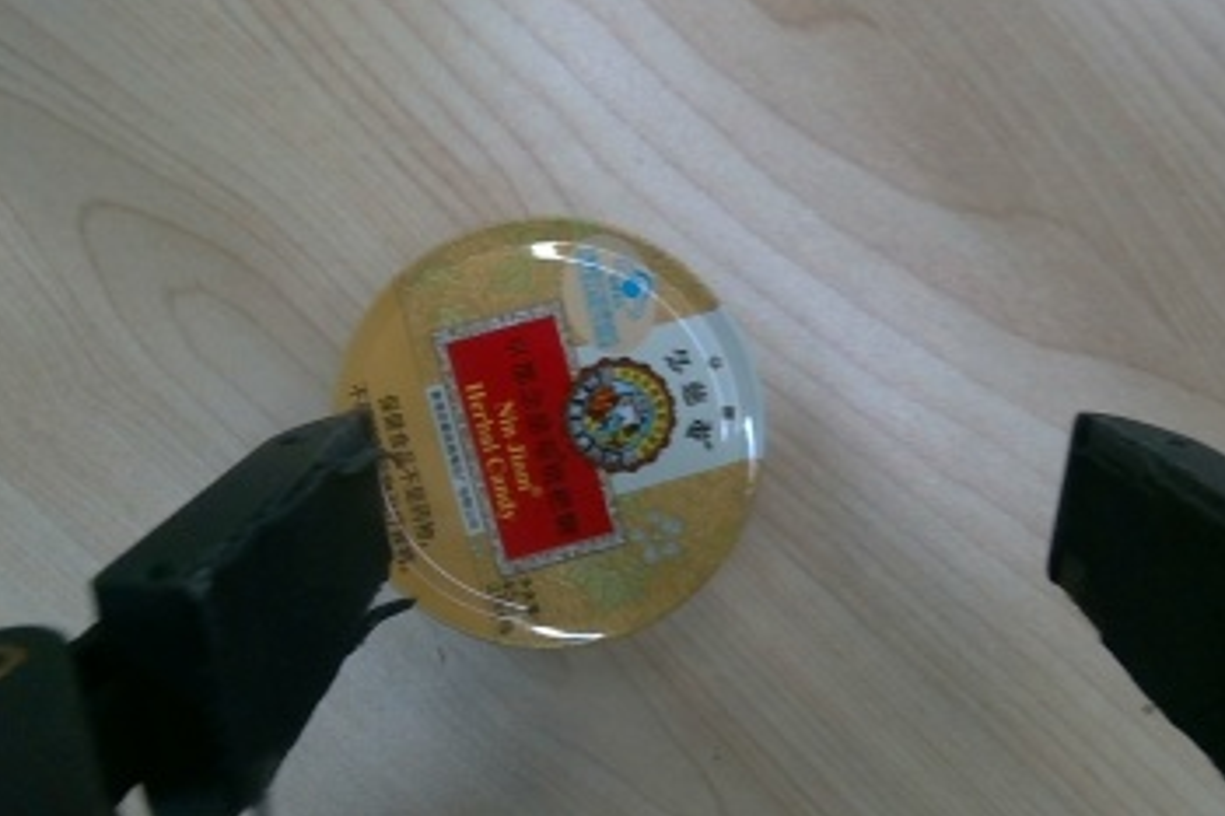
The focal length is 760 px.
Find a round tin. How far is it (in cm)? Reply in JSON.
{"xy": [551, 376], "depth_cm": 12.0}
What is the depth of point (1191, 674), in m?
0.072
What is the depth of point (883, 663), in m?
0.149
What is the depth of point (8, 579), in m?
0.138
